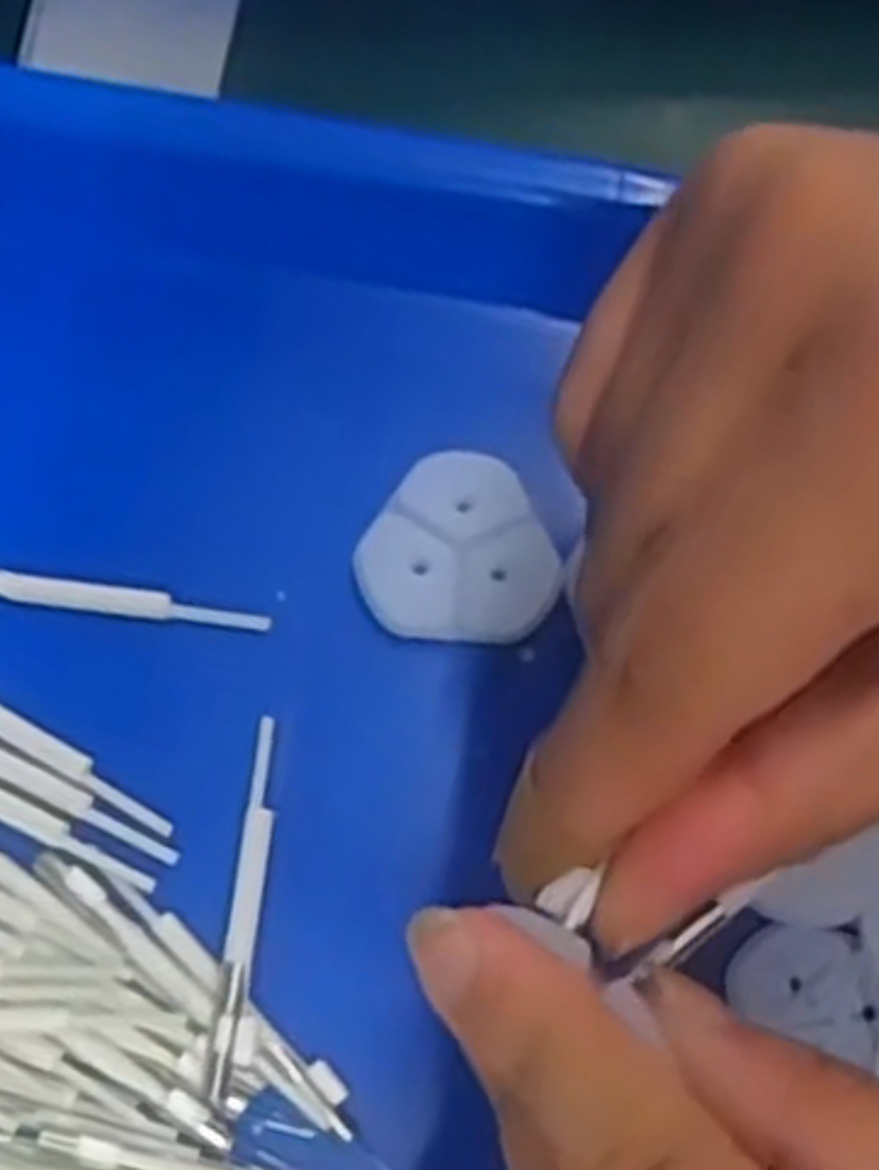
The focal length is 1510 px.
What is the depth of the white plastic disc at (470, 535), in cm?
28.7
